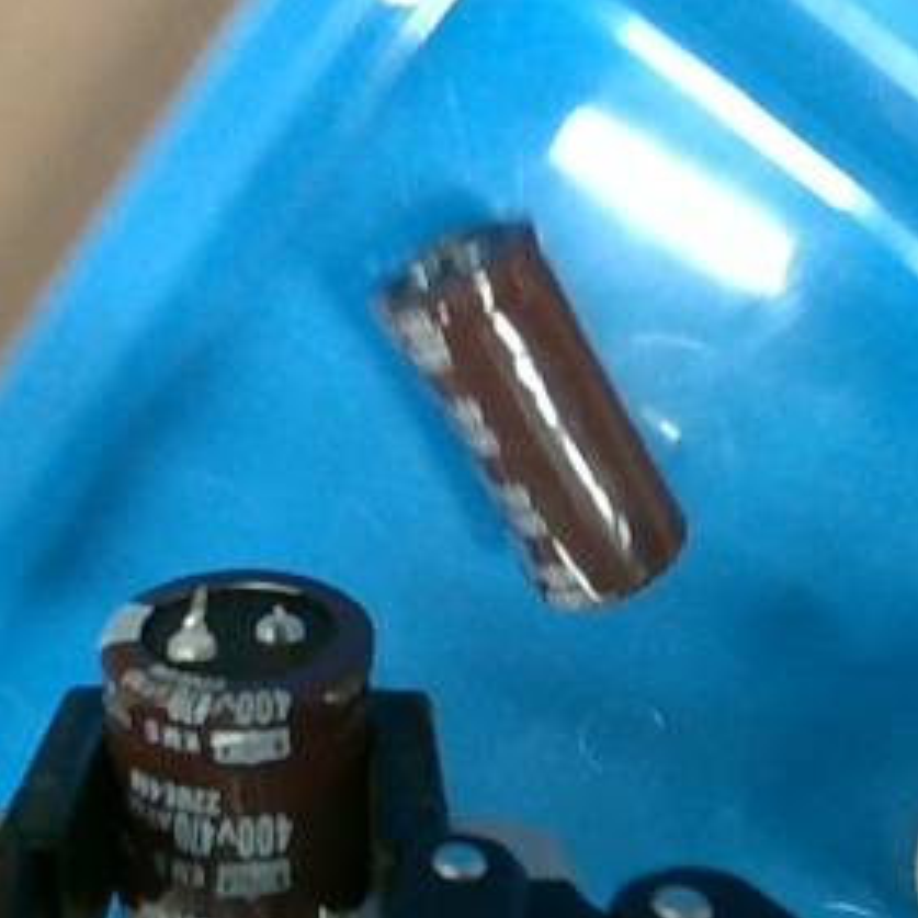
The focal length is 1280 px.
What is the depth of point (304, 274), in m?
0.22
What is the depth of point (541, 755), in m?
0.25
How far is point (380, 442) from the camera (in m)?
0.23
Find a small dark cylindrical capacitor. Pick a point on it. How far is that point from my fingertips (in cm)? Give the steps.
Where the fingertips would meet: at (243, 808), depth ≈ 16.4 cm
Small dark cylindrical capacitor: at (478, 310), depth ≈ 19.5 cm
Ahead = object depth − fingertip depth = 19.5 − 16.4 = 3.1 cm
Right of the fingertips ≈ 3.4 cm
Down from the fingertips ≈ -6.5 cm
Total distance = √(ahead² + right² + down²) = √(3.1² + 3.4² + (-6.5)²) = 8.0 cm
